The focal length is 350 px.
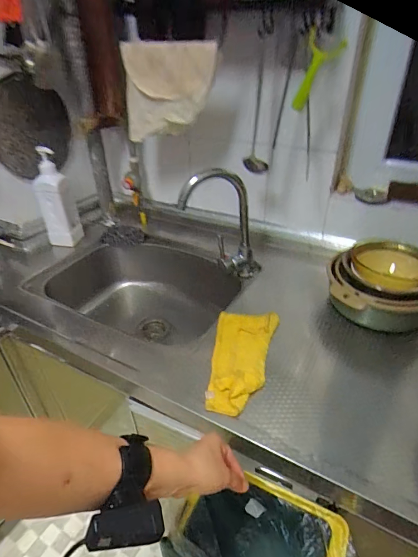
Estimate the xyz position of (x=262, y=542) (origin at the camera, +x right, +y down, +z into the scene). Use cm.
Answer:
(9.9, 48.3, 63.8)

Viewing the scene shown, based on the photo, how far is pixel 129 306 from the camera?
1197mm

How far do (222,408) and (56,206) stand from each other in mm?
762

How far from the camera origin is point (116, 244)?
1.103m

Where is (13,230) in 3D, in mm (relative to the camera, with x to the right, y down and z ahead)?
(-604, -147, 1074)

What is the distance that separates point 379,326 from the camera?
0.715m

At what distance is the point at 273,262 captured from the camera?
105.8 cm

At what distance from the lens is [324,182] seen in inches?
34.43

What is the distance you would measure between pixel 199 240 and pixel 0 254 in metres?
0.640

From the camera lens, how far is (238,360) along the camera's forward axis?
2.163ft

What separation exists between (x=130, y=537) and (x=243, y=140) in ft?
3.172

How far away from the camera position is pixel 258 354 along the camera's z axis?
25.98 inches

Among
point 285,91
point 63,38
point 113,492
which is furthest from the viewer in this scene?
point 63,38

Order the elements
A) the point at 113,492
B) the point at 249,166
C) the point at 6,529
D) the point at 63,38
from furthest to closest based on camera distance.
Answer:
the point at 6,529
the point at 63,38
the point at 249,166
the point at 113,492

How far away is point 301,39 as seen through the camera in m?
0.650

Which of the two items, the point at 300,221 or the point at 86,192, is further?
the point at 86,192

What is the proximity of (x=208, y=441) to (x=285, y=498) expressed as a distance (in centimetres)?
21.9

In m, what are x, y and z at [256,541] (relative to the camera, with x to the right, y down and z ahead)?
(0.088, 0.484, 0.640)

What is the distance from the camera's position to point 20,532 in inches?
42.92

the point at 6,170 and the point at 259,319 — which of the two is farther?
the point at 6,170

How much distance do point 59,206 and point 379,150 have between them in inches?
34.37

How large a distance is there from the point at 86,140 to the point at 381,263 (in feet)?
2.911

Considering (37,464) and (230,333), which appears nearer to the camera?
(37,464)
